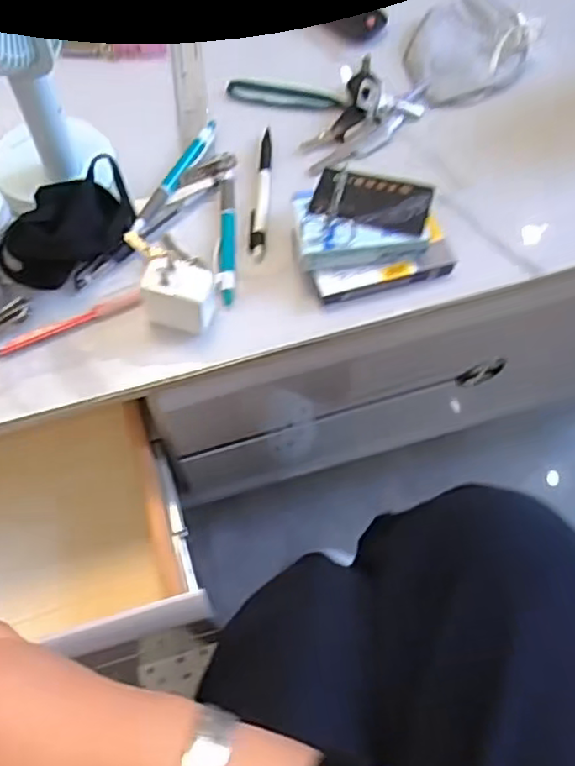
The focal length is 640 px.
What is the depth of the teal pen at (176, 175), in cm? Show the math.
Opposite edges: (215, 123), (135, 233)
Physical size across the view: about 11.0 cm
Size in pixels = sqrt((215 - 135)^2 + (233 - 123)^2) = 136 px
Distance from the camera = focal length * physical size / size in pixels = 640 * 11.0 / 136 = 51.8 cm
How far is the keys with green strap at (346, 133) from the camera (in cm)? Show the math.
Opposite edges: (227, 86), (426, 109)
Physical size across the view: about 17.5 cm
Size in pixels = sqrt((426 - 227)^2 + (109 - 86)^2) = 200 px
Distance from the camera = focal length * physical size / size in pixels = 640 * 17.5 / 200 = 56.0 cm
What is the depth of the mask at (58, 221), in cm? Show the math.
Opposite edges: (1, 269), (125, 184)
Physical size across the view: about 11.2 cm
Size in pixels = sqrt((125 - 1)^2 + (269 - 184)^2) = 150 px
Distance from the camera = focal length * physical size / size in pixels = 640 * 11.2 / 150 = 47.8 cm
